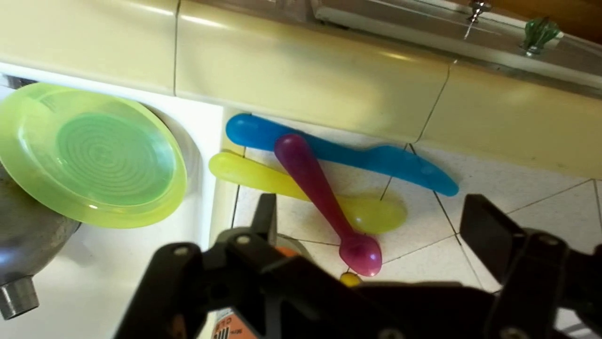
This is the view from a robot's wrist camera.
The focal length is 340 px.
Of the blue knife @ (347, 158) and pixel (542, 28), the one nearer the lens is the blue knife @ (347, 158).
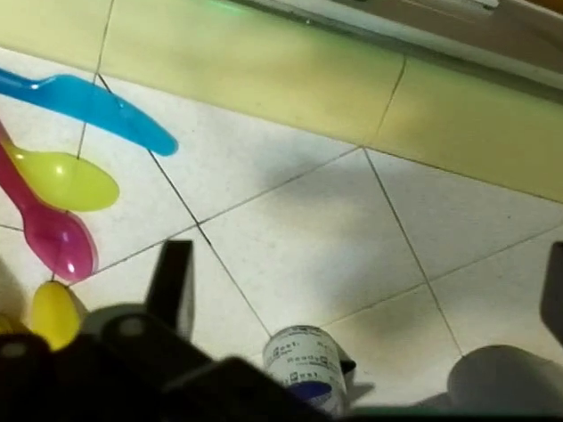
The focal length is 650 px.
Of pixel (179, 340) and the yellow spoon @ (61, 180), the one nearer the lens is pixel (179, 340).
